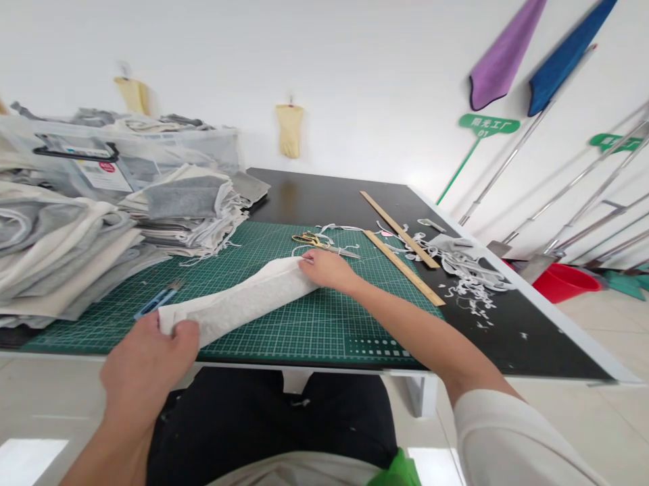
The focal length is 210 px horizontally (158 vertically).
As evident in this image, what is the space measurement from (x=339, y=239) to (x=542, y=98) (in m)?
1.310

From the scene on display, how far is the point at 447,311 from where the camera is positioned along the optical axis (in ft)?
1.327

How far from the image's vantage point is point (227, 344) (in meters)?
0.306

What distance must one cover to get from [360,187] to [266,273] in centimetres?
100.4

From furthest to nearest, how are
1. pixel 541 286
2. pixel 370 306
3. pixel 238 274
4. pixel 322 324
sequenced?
pixel 541 286
pixel 238 274
pixel 322 324
pixel 370 306

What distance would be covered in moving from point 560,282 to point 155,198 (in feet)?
7.914

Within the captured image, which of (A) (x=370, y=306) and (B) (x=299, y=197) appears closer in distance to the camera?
(A) (x=370, y=306)

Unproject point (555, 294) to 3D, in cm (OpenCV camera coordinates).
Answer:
(177.0, 52.0, 153.3)

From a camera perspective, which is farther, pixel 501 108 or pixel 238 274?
pixel 501 108

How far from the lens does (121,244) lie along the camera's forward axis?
0.393 m

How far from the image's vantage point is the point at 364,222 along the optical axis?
3.450 feet

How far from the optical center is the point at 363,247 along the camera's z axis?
0.572 m

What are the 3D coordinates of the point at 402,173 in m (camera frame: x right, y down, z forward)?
(0.494, -0.588, 1.293)

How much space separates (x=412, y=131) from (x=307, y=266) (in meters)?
1.252

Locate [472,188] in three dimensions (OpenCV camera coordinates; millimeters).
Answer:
(946, -466, 1284)

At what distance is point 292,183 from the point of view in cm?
132.9

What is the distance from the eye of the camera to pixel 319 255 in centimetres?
35.6

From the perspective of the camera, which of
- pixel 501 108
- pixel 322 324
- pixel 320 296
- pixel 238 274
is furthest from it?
pixel 501 108

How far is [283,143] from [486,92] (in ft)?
3.233

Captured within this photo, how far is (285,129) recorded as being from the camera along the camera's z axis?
106.6 cm

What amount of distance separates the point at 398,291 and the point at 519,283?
0.360 m

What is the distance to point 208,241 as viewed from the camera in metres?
0.505

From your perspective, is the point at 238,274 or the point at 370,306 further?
the point at 238,274
